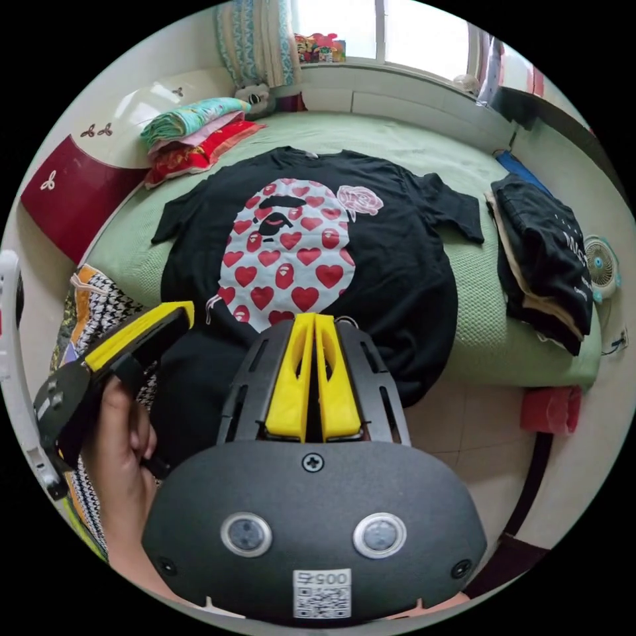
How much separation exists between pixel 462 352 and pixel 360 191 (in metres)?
0.405

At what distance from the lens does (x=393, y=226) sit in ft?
1.069

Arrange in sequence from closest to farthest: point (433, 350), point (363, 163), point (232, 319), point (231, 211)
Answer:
point (433, 350) < point (232, 319) < point (231, 211) < point (363, 163)

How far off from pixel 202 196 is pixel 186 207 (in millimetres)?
62

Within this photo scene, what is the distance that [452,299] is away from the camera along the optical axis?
0.265 metres

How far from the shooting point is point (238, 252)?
330mm

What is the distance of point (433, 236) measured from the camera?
31.1cm

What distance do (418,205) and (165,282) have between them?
618 millimetres

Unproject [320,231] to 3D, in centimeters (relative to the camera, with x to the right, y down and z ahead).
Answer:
(0.0, -16.9, 32.3)

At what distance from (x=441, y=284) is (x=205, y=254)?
1.520 feet

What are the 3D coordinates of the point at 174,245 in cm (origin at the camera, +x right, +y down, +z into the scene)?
(-36.9, -19.3, 35.7)

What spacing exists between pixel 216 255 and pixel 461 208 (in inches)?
23.72

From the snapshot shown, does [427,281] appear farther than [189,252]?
No

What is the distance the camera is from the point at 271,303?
300mm

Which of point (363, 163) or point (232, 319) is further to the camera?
point (363, 163)

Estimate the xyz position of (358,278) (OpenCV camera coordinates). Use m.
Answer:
(0.061, -0.070, 0.291)

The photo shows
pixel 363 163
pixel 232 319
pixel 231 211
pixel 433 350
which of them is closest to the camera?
pixel 433 350

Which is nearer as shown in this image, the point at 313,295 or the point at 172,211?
the point at 313,295

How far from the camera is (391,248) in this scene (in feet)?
0.999

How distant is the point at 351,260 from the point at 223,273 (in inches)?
9.43

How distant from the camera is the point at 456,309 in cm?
26.1

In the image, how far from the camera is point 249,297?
30.7 cm

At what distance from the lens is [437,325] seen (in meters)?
0.264
